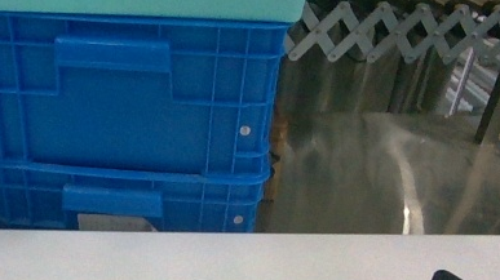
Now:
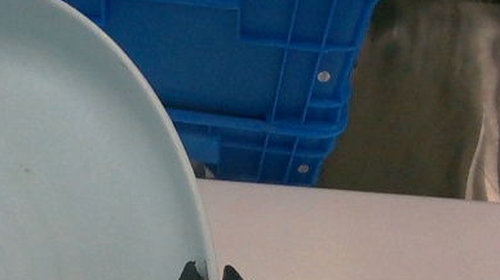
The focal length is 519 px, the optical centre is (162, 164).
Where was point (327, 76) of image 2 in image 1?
[248, 130]
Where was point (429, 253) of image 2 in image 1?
[354, 276]
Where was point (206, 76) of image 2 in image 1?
[147, 136]
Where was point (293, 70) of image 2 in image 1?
[220, 126]
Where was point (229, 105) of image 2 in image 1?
[168, 162]
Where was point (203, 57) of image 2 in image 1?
[144, 119]
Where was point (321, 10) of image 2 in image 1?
[235, 72]
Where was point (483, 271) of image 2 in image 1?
out of view
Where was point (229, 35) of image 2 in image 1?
[164, 97]
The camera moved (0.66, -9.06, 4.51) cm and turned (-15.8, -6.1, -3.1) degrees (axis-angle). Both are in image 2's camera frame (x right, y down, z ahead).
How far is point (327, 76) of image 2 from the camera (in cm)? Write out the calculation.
In image 1: (248, 130)
Lens distortion: small
Without the rotation = (248, 130) rotated by (15.8, 6.1, 3.1) degrees = (319, -16)
Shift in y = -16 - 76 = -92 px
Pixels from centre = -16 - 164 = -180 px
Depth = (focal length · move down - pixels from centre · move ahead) / shift = (519 · (-9.06) - (-180) · 4.51) / (-92) = (-4702.14 - (-811.8)) / (-92) = -3890.34 / (-92) = 42.3 cm
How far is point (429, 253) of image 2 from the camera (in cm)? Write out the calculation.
In image 1: (354, 276)
Lens distortion: small
Without the rotation = (354, 276) rotated by (15.8, 6.1, 3.1) degrees = (412, 145)
Shift in y = 145 - 253 = -108 px
Pixels from centre = 145 - 164 = -19 px
Depth = (focal length · move down - pixels from centre · move ahead) / shift = (519 · (-9.06) - (-19) · 4.51) / (-108) = (-4702.14 - (-85.69)) / (-108) = -4616.45 / (-108) = 42.7 cm
